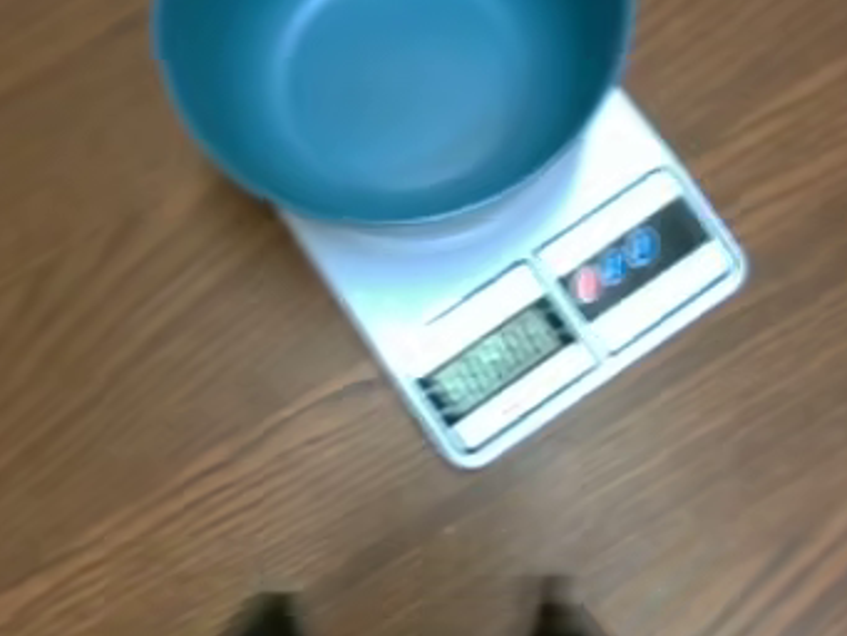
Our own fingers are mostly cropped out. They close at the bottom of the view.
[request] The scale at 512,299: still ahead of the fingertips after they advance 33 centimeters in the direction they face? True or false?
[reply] False.
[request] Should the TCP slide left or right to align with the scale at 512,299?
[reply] Right, as far as I can tell.
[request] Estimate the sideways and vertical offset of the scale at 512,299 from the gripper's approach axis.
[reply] It's 3.7 centimeters right and 6.1 centimeters down.
